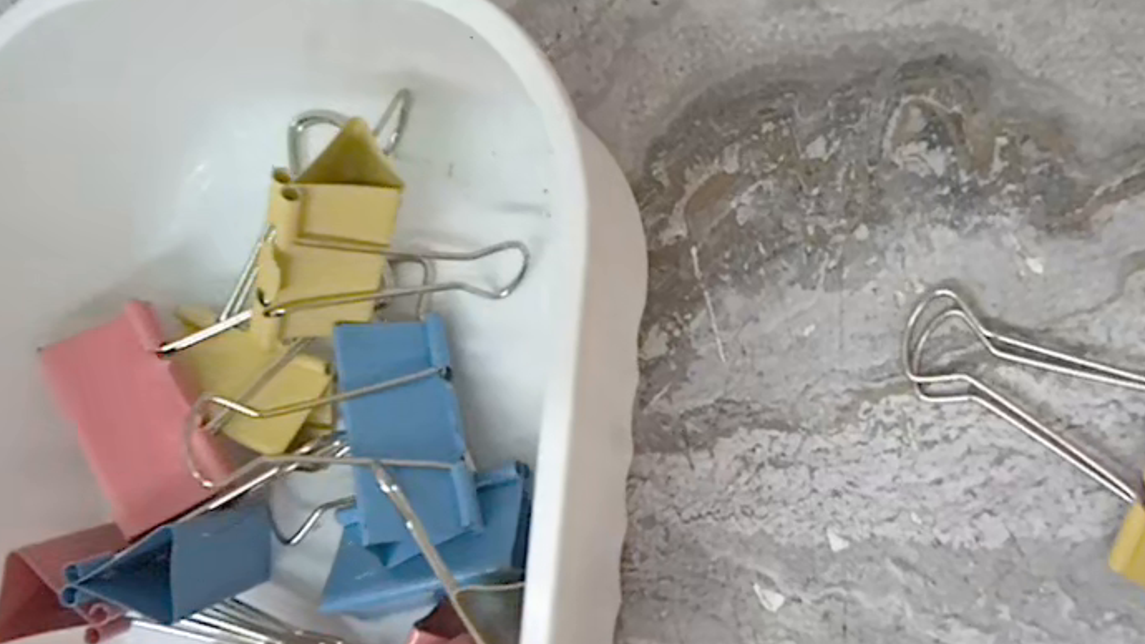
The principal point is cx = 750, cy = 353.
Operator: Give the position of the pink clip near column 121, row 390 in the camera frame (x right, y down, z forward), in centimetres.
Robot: [-13.8, 1.1, 26.4]
